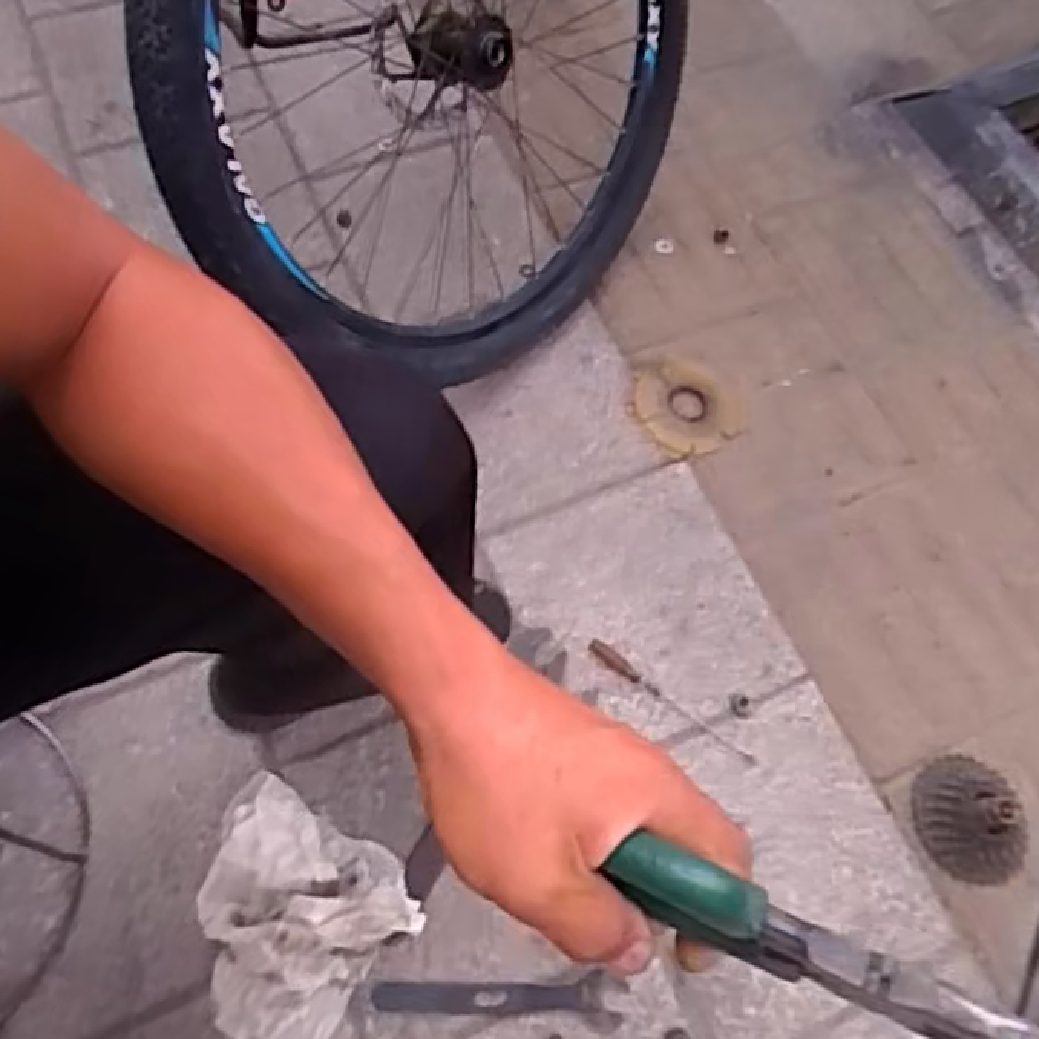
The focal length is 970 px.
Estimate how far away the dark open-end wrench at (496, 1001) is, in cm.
79.2
